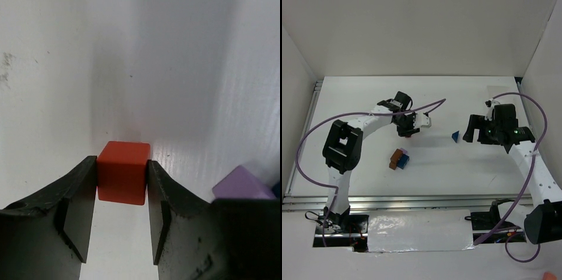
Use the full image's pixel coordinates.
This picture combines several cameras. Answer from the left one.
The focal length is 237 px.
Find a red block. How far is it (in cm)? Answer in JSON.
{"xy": [124, 172], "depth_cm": 13.6}
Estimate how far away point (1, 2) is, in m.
0.16
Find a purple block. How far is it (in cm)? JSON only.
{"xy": [242, 184], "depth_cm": 16.2}
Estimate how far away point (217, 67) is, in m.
0.15
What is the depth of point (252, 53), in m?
0.14
